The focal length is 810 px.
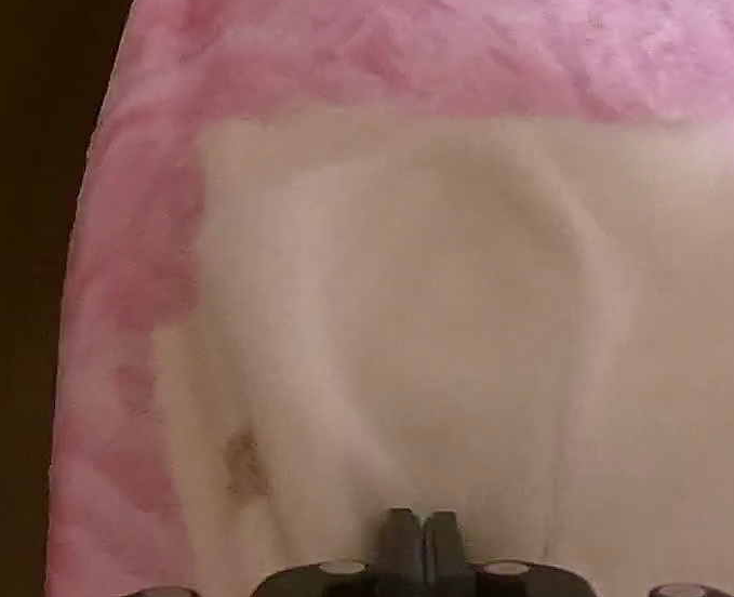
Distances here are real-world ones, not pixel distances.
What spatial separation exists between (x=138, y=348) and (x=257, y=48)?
0.428 ft

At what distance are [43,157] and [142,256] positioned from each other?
864 millimetres

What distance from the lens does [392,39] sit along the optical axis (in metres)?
0.300

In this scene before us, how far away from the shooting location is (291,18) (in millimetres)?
297

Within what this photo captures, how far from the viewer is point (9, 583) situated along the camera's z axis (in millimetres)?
706

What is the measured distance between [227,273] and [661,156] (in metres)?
0.146

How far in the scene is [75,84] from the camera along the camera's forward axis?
1.074 metres

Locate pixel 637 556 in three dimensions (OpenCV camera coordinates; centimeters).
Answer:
(6.1, 5.8, 16.8)

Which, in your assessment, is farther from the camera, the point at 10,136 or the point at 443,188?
the point at 10,136

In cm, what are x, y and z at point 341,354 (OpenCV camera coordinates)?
(-0.6, 1.2, 17.0)

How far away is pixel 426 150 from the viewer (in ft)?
0.695

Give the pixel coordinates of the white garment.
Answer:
(495,340)

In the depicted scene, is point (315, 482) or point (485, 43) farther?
point (485, 43)

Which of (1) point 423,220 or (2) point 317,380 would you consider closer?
(2) point 317,380

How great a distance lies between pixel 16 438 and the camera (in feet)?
2.591

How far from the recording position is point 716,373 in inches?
7.93

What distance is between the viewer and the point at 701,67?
0.357 meters

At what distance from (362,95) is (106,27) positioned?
3.340 feet
